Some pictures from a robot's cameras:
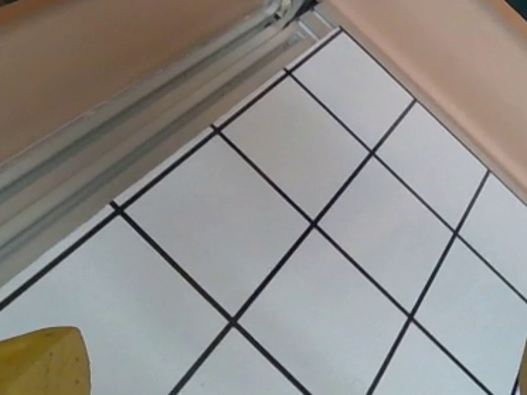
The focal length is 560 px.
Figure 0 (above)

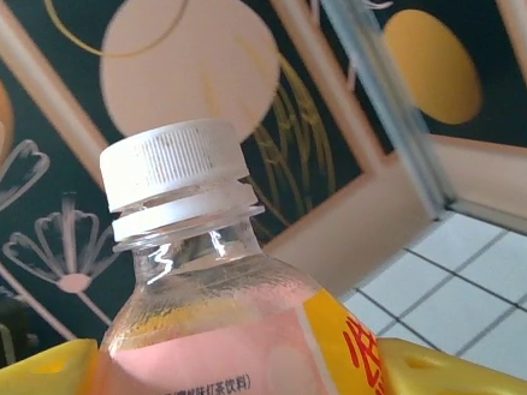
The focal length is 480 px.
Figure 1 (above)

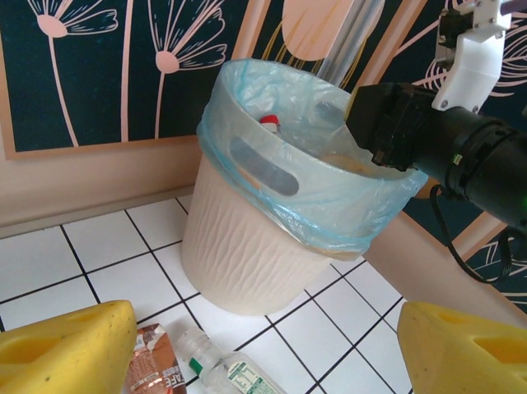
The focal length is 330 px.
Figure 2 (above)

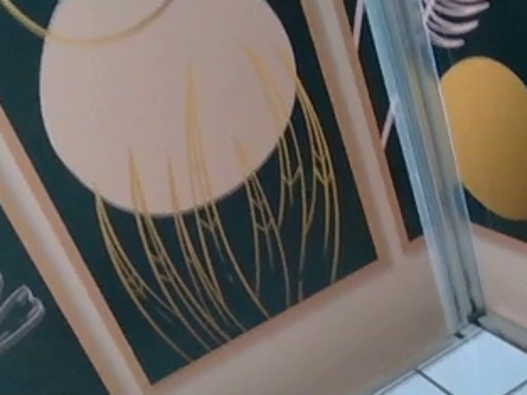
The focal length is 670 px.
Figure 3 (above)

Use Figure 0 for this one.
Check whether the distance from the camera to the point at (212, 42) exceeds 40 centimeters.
Yes

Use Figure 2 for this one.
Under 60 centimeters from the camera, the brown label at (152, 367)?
Yes

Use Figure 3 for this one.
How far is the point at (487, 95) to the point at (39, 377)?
Around 53.4 centimeters, point to point.

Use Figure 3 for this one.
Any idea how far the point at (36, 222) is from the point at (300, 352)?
Close to 34.4 centimeters.

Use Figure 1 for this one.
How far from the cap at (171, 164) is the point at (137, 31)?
59.8 centimeters

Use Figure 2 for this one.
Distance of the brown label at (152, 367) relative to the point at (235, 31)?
The distance is about 48.0 centimeters.

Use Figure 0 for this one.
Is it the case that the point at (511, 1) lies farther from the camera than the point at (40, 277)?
Yes

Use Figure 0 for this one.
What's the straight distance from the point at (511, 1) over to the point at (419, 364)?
roughly 31.7 centimeters

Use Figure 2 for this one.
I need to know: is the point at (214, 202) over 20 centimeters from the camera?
Yes

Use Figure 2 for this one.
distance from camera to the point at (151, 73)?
It's 46.8 centimeters away.

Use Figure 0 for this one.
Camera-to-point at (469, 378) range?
That's 41.6 centimeters.

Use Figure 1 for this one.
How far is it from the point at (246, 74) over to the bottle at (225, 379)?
Best guess: 65.3 centimeters.

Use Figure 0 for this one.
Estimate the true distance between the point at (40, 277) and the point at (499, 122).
43.7 centimeters

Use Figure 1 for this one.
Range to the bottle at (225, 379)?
The depth is 7.3 centimeters.

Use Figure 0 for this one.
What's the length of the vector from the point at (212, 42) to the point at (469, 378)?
I'd say 33.4 centimeters.

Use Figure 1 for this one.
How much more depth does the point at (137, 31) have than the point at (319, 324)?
I'd say 54.3 centimeters.

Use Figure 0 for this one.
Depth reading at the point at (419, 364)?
40.3 centimeters, roughly.

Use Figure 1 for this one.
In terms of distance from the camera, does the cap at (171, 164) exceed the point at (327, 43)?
No

